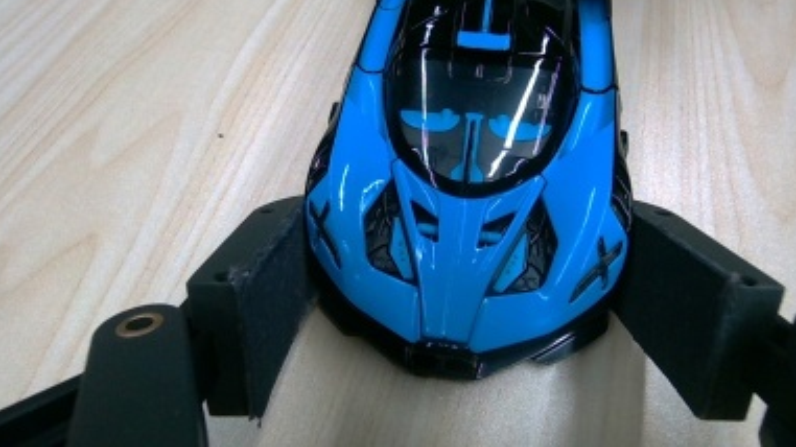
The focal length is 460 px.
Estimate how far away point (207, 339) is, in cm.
6.2
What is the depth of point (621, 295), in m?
0.087
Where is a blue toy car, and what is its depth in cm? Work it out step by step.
Position in the image: (469, 203)
Edge pixels: (312, 161), (623, 161)
Apparent size = 623 − 312 = 311 px
Physical size ≈ 5.9 cm
Distance from the camera = focal length × physical size / apparent size = 460 × 5.9 / 311 = 8.7 cm
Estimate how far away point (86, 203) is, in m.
0.123
